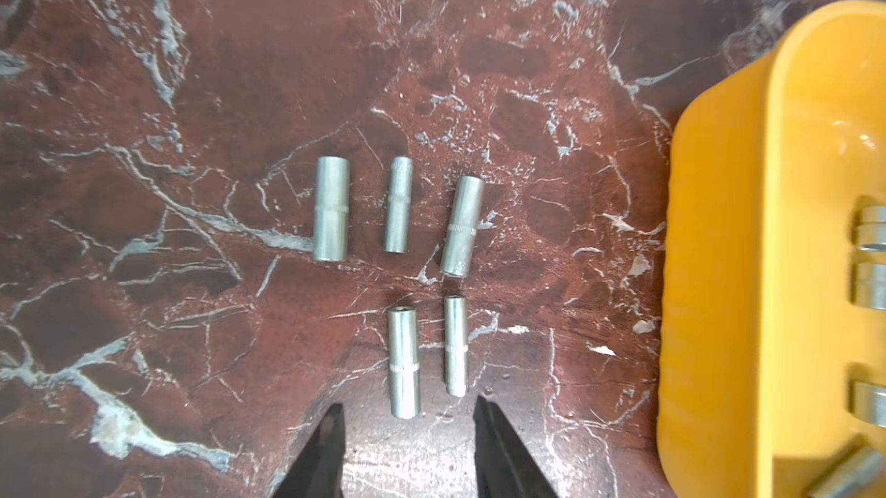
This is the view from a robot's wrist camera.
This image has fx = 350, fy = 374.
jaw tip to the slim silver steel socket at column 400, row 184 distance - 10.6 centimetres
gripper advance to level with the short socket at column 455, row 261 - 8.5 centimetres
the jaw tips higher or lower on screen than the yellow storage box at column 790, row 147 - Lower
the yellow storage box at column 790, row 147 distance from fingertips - 27.3 centimetres
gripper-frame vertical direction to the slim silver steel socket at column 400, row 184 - Up
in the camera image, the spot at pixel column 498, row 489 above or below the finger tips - Below
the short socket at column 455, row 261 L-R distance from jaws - Right: 2.2 centimetres
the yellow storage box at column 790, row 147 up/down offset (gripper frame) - Up: 3.0 centimetres
